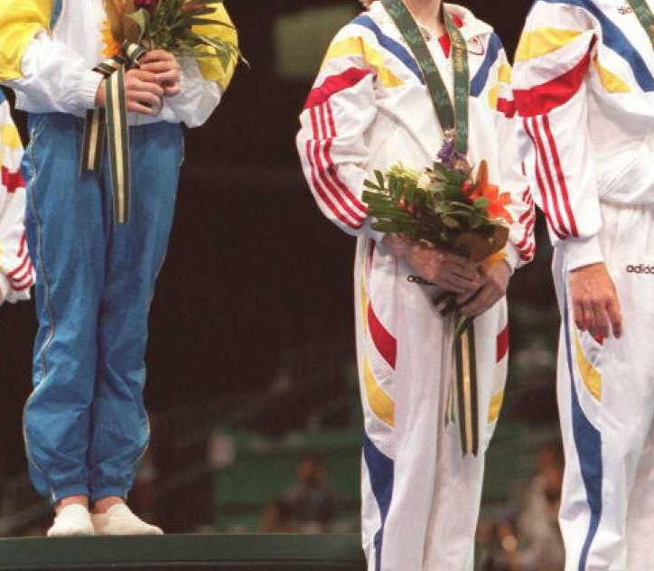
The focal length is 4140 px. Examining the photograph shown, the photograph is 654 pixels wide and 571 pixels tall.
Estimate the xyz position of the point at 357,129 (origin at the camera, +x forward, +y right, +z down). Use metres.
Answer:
(10.25, 0.07, -0.39)

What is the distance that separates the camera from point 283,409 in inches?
1299

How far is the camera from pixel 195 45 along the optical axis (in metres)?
10.6

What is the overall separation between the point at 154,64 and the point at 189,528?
20780 mm

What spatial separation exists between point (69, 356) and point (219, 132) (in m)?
24.3

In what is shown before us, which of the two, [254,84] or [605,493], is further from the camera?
[254,84]

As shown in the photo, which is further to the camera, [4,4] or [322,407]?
[322,407]

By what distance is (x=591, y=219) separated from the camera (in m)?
9.57

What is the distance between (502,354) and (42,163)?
4.17 feet

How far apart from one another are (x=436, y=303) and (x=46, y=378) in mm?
1043

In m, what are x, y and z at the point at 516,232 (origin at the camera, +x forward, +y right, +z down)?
(10.32, 0.47, -0.13)

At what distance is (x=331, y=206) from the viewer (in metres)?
10.2

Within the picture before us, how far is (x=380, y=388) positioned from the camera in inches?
396

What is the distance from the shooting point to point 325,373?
3323 centimetres

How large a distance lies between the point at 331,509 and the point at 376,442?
16.6m

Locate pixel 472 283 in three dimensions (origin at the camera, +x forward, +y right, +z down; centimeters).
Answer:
(998, 35, -1)

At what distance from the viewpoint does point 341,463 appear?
99.5 feet

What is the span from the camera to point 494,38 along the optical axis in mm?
10654

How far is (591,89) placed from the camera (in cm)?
993

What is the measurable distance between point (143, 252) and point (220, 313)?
25.3m
